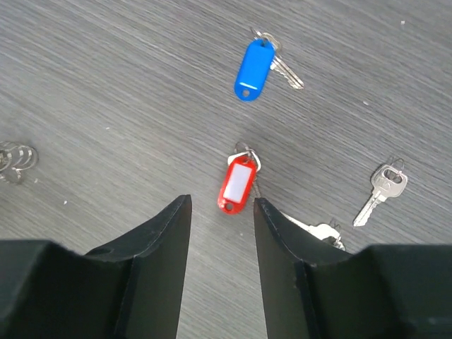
Q: For a 2in opening, is the red-headed key at (242, 169) narrow enough?
A: yep
Q: To grasp the blue key at (259, 54), what opening width is needed? [inches] Round it.
A: 1in
Q: real length of the blue key at (259, 54)? [inches] Round it.
A: 2in
Q: how long is the thing, the red-headed key at (242, 169)
[inches] Round it.
A: 2in
Q: How far into the scene is the red-headed key at (242, 169), counting from the camera? [inches] Round it.
A: 9in
